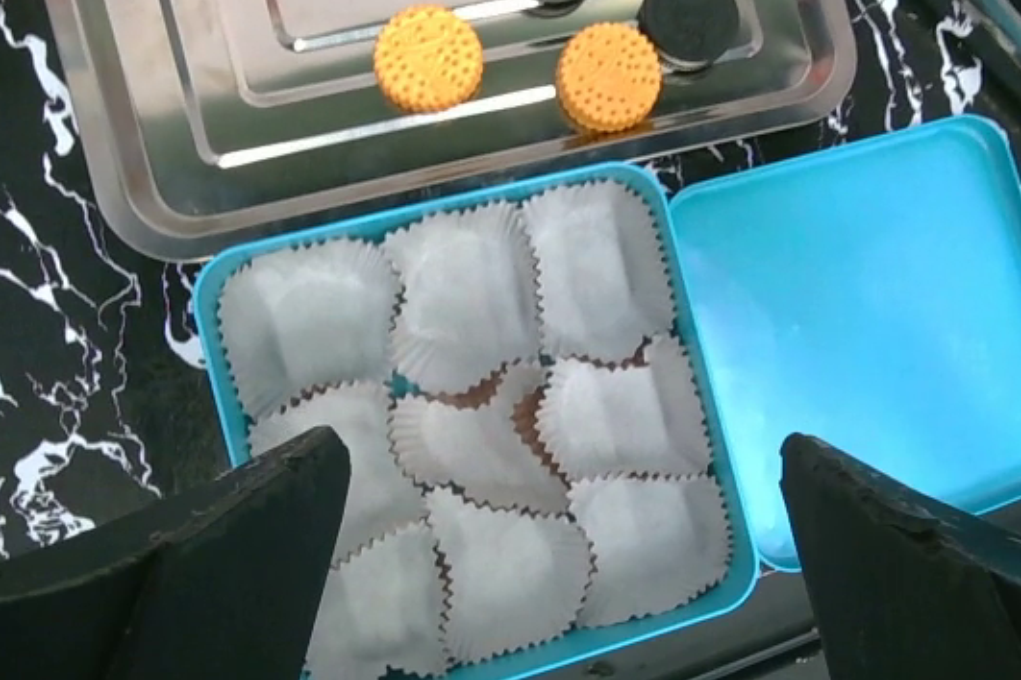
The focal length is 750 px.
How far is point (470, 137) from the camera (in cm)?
34.1
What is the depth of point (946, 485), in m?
0.36
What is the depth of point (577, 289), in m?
0.34
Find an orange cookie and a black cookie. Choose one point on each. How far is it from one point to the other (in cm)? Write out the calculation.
Orange cookie: at (427, 52), depth ≈ 32.8 cm
Black cookie: at (687, 14), depth ≈ 34.6 cm
Offset across the image ≈ 11.9 cm
Depth offset = 34.6 - 32.8 = 1.8 cm
Total distance = sqrt(offset across the image^2 + depth offset^2) = sqrt(11.9^2 + 1.8^2) = 12.0 cm
